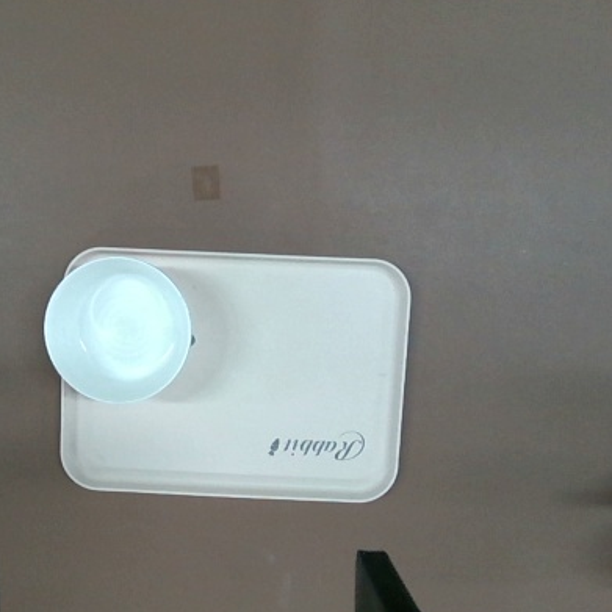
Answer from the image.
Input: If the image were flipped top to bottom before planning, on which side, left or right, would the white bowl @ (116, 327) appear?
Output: Left.
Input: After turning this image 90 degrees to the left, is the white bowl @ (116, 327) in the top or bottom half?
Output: Bottom.
